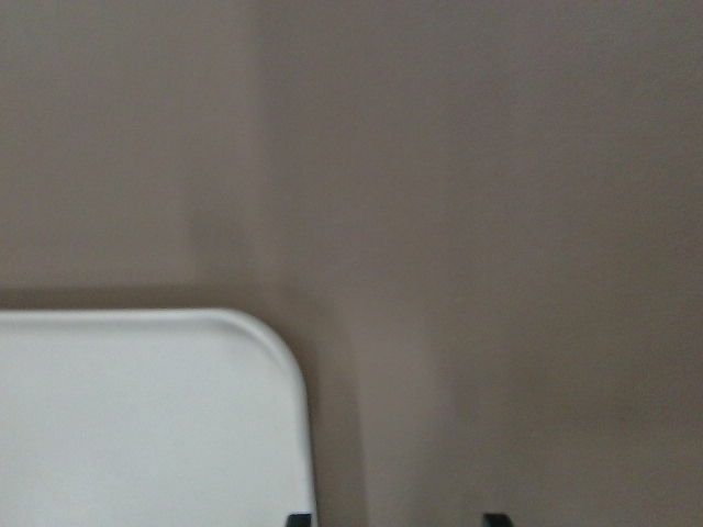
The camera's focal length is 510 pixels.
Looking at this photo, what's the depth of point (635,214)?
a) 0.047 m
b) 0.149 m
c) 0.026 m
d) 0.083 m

b)

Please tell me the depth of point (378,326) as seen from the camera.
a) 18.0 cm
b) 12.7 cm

a)

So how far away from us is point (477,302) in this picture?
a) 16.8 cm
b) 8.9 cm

a)

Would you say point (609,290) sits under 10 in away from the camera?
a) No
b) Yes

b)

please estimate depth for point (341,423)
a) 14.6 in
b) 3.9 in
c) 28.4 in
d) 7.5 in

d)

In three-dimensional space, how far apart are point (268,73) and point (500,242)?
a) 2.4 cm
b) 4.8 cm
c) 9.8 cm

c)

